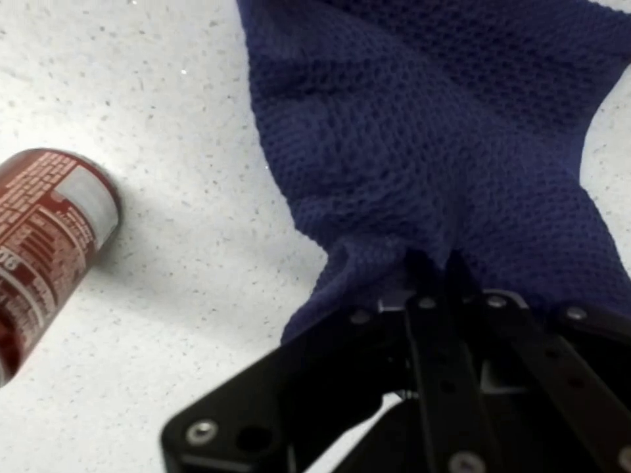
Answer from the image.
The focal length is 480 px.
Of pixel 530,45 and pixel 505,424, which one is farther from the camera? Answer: Pixel 530,45.
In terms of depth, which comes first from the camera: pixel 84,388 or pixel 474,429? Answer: Pixel 474,429.
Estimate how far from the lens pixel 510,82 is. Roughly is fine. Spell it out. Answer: Eighteen centimetres.
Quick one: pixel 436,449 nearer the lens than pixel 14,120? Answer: Yep.
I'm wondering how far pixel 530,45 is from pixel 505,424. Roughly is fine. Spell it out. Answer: Fourteen centimetres.
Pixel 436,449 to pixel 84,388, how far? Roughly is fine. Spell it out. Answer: Thirty-two centimetres.
